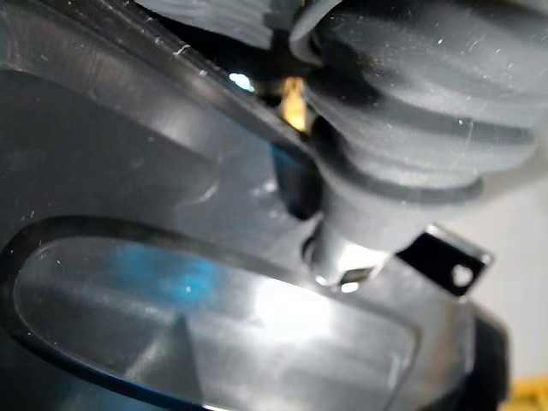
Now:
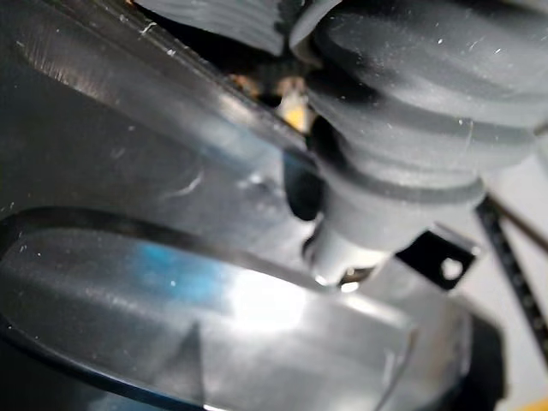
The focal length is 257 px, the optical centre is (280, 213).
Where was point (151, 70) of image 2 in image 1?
moved
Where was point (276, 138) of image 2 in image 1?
moved
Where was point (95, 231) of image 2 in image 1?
moved
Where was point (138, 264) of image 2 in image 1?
moved
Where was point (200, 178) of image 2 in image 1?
moved
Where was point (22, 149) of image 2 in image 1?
moved
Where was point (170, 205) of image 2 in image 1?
moved
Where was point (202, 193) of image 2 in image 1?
moved
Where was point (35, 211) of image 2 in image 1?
moved
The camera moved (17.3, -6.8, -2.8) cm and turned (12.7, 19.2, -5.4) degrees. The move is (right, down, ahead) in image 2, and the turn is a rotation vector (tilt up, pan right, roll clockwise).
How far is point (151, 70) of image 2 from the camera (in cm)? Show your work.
In image 1: it moved, so can't triangulate
Estimated depth ≈ 8.1 cm
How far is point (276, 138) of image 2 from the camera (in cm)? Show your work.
In image 1: it moved, so can't triangulate
Estimated depth ≈ 9.2 cm
